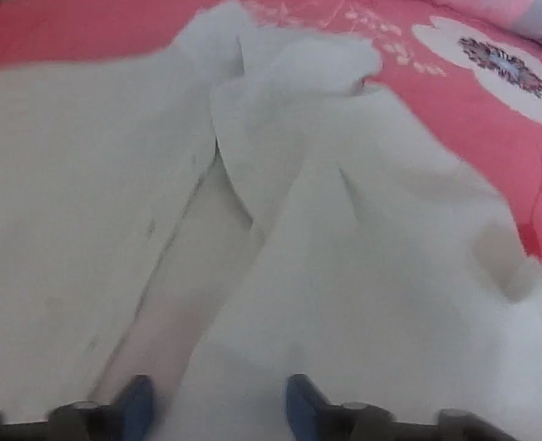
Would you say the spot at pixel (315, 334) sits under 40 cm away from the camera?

yep

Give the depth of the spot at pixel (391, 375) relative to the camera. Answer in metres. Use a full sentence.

The spot at pixel (391, 375) is at a depth of 0.179 m.

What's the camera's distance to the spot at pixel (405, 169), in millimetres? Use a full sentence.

Measured from the camera, the spot at pixel (405, 169) is 264 mm away.

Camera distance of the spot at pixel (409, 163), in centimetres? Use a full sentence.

The spot at pixel (409, 163) sits 26.7 cm from the camera.

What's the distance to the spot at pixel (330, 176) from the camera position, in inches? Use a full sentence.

The distance from the camera to the spot at pixel (330, 176) is 10.3 in.

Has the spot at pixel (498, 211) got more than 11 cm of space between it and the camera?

yep

